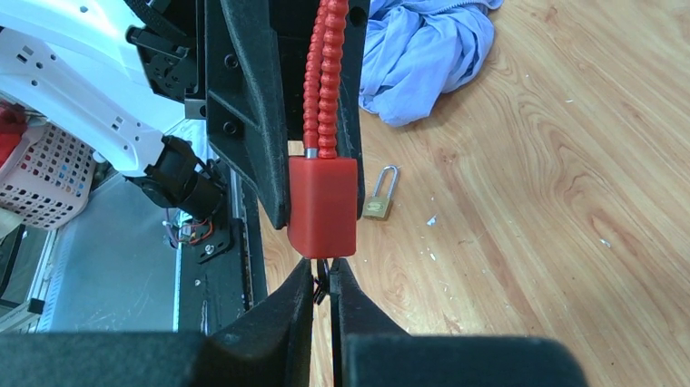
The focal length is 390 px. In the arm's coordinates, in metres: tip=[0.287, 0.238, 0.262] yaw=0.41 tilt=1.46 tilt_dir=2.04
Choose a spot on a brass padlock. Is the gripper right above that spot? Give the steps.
Brass padlock: pixel (378, 204)
Going straight down, the gripper lands at: (325, 266)
Gap right in the picture: about -0.070 m (measured in the arm's xy plane; from this camera angle, the point appears right of the landing spot)
Gap up in the picture: about 0.197 m
Picture right, in the arm's axes = (cos(yaw), sin(yaw)) = (cos(0.41), sin(0.41)) = (0.917, 0.399)
Picture up, in the arm's axes = (-sin(yaw), cos(yaw)) = (-0.399, 0.917)
Move = gap right * picture right + gap up * picture up = -0.070 * (0.917, 0.399) + 0.197 * (-0.399, 0.917) = (-0.143, 0.153) m
Target = tip + move = (0.287, 0.238) + (-0.143, 0.153) = (0.144, 0.391) m
Distance to move = sqrt((-0.143)^2 + 0.153^2) = 0.209 m
Lined up (within 0.02 m)? 0.209 >= 0.02, so no
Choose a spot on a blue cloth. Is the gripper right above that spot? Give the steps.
Blue cloth: pixel (428, 35)
Going straight down, the gripper lands at: (325, 266)
Gap right in the picture: about 0.031 m
Gap up in the picture: about 0.402 m
Picture right, in the arm's axes = (cos(yaw), sin(yaw)) = (cos(0.41), sin(0.41)) = (0.917, 0.399)
Picture up, in the arm's axes = (-sin(yaw), cos(yaw)) = (-0.399, 0.917)
Move = gap right * picture right + gap up * picture up = 0.031 * (0.917, 0.399) + 0.402 * (-0.399, 0.917) = (-0.132, 0.381) m
Target = tip + move = (0.287, 0.238) + (-0.132, 0.381) = (0.155, 0.619) m
Distance to move = sqrt((-0.132)^2 + 0.381^2) = 0.403 m
Lined up (within 0.02 m)? 0.403 >= 0.02, so no
